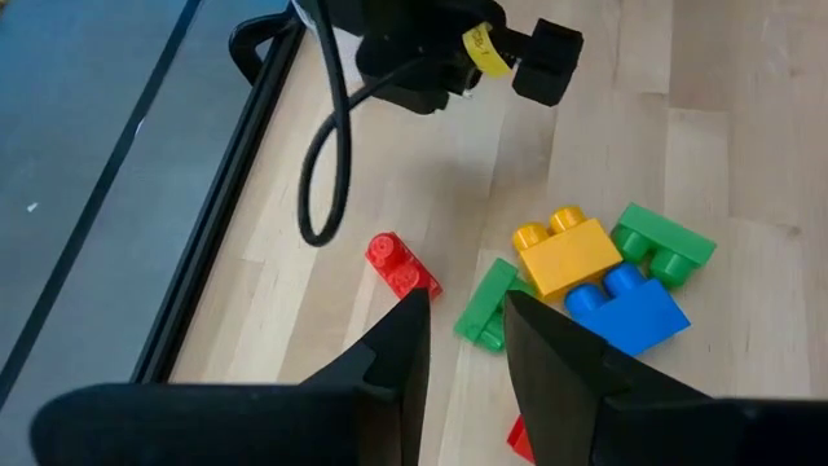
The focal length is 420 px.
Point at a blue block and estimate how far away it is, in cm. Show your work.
Pixel: (637, 317)
Edge pixels: (606, 276), (647, 349)
Span in pixels = √((647 - 606)² + (349 - 276)²) = 84 px
Physical span ≈ 5.5 cm
Depth = focal length × physical span / span in pixels = 420 × 5.5 / 84 = 27.5 cm
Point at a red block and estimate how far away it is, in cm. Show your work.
Pixel: (390, 256)
Edge pixels: (387, 282), (415, 257)
Span in pixels = √((415 - 387)² + (282 - 257)²) = 38 px
Physical span ≈ 2.9 cm
Depth = focal length × physical span / span in pixels = 420 × 2.9 / 38 = 32.1 cm
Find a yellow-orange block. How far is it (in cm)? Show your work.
Pixel: (567, 256)
Edge pixels: (527, 271), (601, 228)
Span in pixels = √((601 - 527)² + (271 - 228)²) = 86 px
Physical span ≈ 6.4 cm
Depth = focal length × physical span / span in pixels = 420 × 6.4 / 86 = 31.3 cm
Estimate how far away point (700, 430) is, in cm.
4.0
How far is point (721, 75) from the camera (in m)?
0.370
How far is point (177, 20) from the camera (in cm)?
183.5
